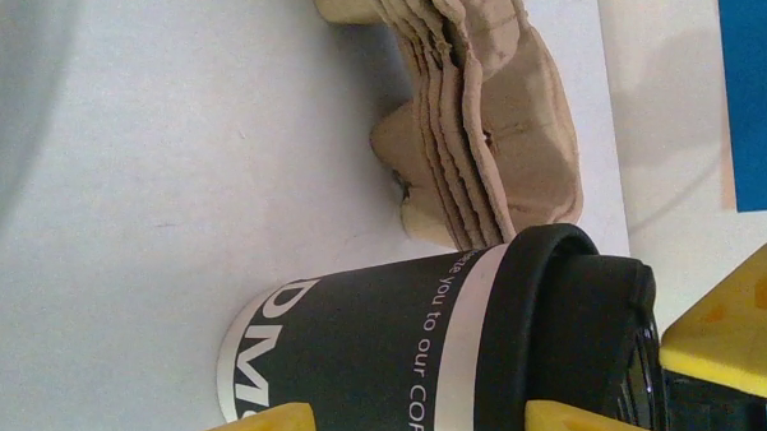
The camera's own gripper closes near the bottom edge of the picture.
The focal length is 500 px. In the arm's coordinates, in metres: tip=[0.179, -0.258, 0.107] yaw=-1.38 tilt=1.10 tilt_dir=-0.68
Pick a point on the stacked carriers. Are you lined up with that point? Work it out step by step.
Stacked carriers: at (493, 112)
Where the gripper would land, going straight down: (151, 391)
Offset right in the image ≈ 0.151 m
Offset up in the image ≈ 0.128 m
Image right, in the arm's axes = (cos(yaw), sin(yaw)) = (cos(-1.38), sin(-1.38)) = (0.190, -0.982)
Image up, in the arm's axes = (-sin(yaw), cos(yaw)) = (0.982, 0.190)
Move = offset right * image right + offset up * image up = 0.151 * (0.190, -0.982) + 0.128 * (0.982, 0.190) = (0.154, -0.124) m
Target = tip + move = (0.179, -0.258) + (0.154, -0.124) = (0.333, -0.382) m
Distance to move = sqrt(0.154^2 + (-0.124)^2) = 0.198 m
Lined up (within 0.02 m)? 0.198 >= 0.02, so no
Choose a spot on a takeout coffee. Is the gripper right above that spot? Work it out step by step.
Takeout coffee: at (369, 381)
Where the gripper would land, going straight down: (151, 391)
Offset right in the image ≈ 0.013 m
Offset up in the image ≈ 0.006 m
Image right, in the arm's axes = (cos(yaw), sin(yaw)) = (cos(-1.38), sin(-1.38)) = (0.190, -0.982)
Image up, in the arm's axes = (-sin(yaw), cos(yaw)) = (0.982, 0.190)
Move = offset right * image right + offset up * image up = 0.013 * (0.190, -0.982) + 0.006 * (0.982, 0.190) = (0.008, -0.012) m
Target = tip + move = (0.179, -0.258) + (0.008, -0.012) = (0.187, -0.270) m
Distance to move = sqrt(0.008^2 + (-0.012)^2) = 0.014 m
Lined up (within 0.02 m)? 0.014 < 0.02, so yes
